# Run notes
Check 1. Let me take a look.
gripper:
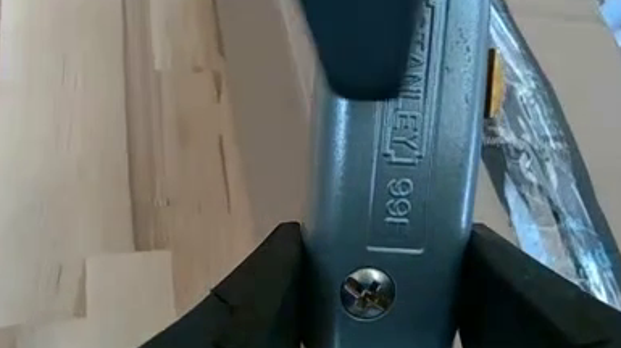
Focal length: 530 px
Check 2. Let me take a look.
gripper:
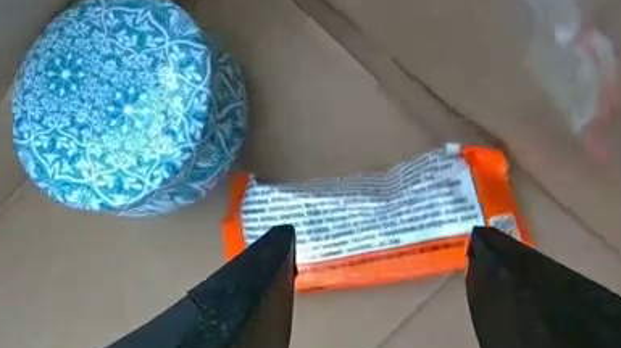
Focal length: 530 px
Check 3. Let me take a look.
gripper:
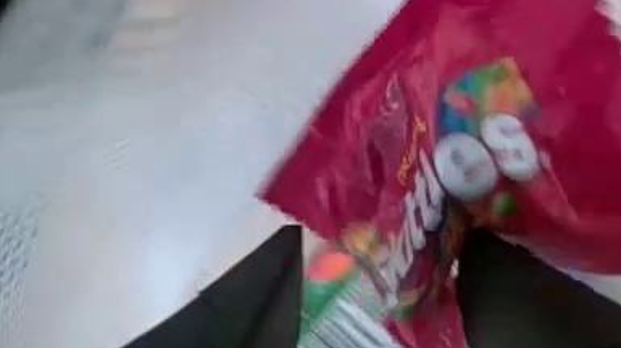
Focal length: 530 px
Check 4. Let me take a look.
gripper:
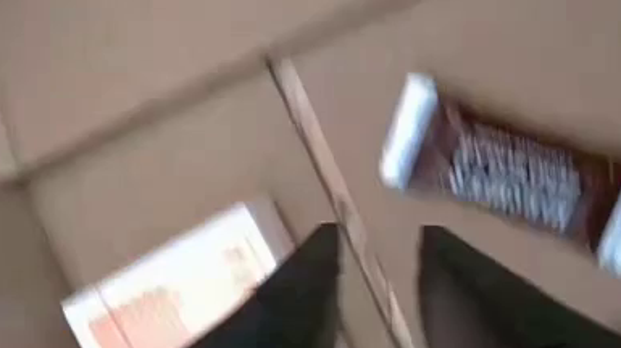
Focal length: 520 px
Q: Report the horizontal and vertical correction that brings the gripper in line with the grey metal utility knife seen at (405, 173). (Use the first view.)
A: 0.2 cm to the right and 2.2 cm up, then it's aligned.
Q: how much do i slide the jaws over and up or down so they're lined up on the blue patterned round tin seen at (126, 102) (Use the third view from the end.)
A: Needs 6.3 cm to the left and 2.3 cm up to point at the blue patterned round tin seen at (126, 102).
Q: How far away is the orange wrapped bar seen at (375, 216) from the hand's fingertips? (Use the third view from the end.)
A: The gap is 3.2 cm.
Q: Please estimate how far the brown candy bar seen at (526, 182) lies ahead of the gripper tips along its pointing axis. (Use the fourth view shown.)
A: 5.1 cm from the fingertips.
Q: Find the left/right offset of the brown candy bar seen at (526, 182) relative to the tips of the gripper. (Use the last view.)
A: It's 4.9 cm to the right.
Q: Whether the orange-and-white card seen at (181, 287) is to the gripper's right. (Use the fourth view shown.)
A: No.
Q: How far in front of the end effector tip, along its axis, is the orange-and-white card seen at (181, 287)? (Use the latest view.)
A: Around 7.6 cm to go.
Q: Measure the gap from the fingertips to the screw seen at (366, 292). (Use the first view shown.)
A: About 1.9 cm straight-line.
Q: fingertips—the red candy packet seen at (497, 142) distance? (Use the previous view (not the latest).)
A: The fingertips are 3.4 cm from the red candy packet seen at (497, 142).
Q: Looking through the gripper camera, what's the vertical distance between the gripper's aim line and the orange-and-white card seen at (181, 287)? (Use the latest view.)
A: Shift 6.2 cm down to line up.
